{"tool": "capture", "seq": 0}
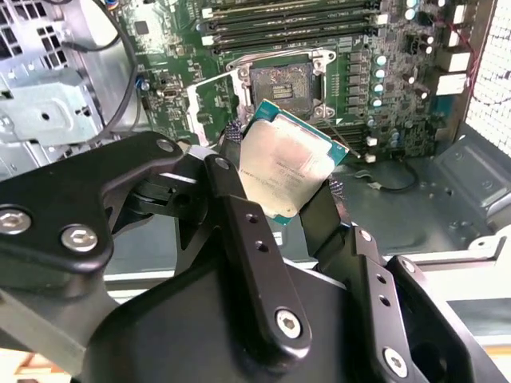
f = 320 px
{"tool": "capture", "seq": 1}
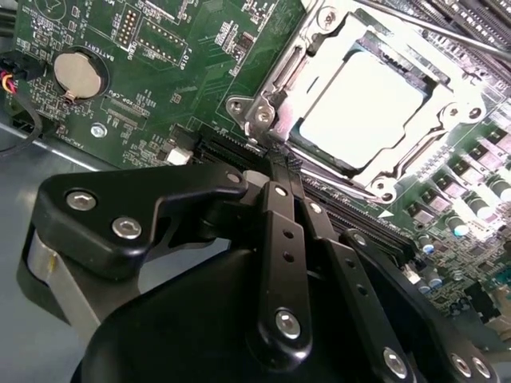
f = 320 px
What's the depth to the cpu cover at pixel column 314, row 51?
0.128 m.
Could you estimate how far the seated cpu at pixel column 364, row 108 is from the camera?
0.137 m.
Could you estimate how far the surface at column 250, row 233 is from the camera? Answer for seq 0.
0.080 m.
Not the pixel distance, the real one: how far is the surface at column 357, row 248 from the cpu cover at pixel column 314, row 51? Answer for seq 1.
0.079 m.
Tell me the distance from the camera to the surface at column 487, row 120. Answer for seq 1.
0.145 m.
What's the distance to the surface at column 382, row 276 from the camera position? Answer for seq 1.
0.102 m.
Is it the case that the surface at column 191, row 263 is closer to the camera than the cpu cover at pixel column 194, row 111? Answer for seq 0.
Yes.
